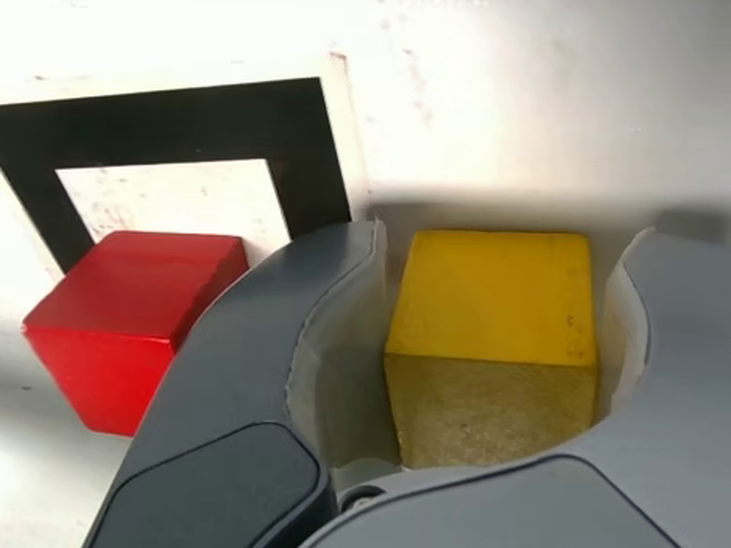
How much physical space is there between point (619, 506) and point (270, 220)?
11.7 cm

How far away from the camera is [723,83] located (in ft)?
0.361

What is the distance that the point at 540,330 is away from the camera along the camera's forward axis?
0.373ft

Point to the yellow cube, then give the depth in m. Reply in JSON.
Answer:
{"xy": [491, 301], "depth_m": 0.121}

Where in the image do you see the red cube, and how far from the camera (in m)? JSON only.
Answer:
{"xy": [136, 316], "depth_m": 0.141}

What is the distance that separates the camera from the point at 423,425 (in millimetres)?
126

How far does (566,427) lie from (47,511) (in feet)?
0.973

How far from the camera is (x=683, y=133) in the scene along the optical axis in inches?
4.63

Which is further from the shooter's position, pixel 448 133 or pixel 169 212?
pixel 169 212

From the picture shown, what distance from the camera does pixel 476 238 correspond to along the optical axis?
0.455 ft

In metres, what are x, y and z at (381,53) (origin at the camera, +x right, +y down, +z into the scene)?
(0.003, -0.044, 0.123)

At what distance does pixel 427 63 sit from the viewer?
12.2cm

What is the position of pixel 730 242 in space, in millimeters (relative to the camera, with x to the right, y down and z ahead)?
(79, -7, 129)

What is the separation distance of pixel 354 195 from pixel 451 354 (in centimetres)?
5.1

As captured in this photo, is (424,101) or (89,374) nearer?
(424,101)

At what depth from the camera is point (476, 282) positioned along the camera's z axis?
4.96 inches

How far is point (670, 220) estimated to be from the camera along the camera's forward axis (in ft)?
0.425

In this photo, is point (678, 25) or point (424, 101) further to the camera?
point (424, 101)

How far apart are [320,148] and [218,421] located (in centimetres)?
7.9
